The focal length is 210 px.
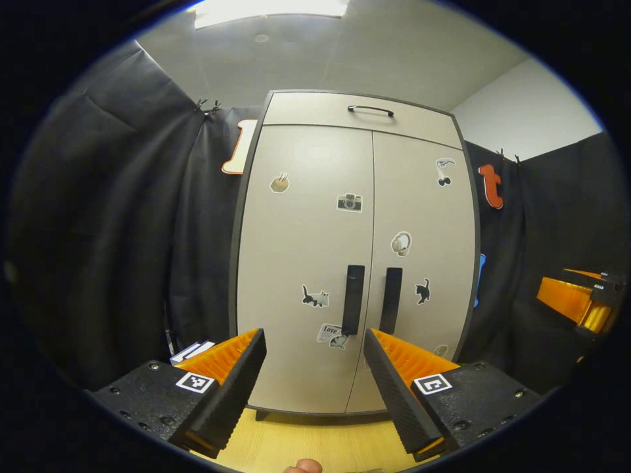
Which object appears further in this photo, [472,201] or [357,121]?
[357,121]

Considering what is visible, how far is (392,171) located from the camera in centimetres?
37.4

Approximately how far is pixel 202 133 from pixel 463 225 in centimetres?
109.6

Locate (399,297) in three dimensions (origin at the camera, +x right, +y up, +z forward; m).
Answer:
(0.142, -0.117, 0.322)

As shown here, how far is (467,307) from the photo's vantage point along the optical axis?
33.3cm

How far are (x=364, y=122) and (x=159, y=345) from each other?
3.405 ft

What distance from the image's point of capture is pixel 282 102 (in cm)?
43.3

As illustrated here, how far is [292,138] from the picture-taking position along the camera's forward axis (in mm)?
398

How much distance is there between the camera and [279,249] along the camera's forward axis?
0.36 metres

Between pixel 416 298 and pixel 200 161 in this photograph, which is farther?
pixel 200 161

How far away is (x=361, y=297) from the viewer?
332mm

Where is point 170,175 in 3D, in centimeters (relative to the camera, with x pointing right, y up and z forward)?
(-55.6, 26.7, 63.7)

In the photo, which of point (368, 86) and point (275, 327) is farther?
point (368, 86)

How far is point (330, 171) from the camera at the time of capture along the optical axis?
14.94 inches

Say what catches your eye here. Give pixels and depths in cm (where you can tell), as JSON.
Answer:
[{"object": "wooden table", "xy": [306, 447]}, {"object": "pale grey cabinet", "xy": [351, 263], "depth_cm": 35.5}]

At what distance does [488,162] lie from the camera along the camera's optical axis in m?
0.67

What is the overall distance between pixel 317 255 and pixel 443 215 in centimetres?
26.1

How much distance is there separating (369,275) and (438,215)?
0.19 metres
